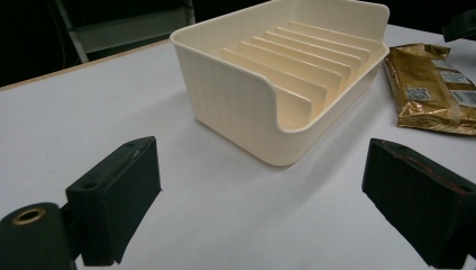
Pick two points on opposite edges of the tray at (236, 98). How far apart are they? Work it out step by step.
Physical size ~ 23.6 cm
Edge pixels: (193, 109), (388, 49)
Size in pixels = sqrt((388 - 193)**2 + (109 - 49)**2) = 204 px
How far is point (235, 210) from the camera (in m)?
0.187
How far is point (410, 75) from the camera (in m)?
0.293
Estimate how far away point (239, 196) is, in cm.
19.7
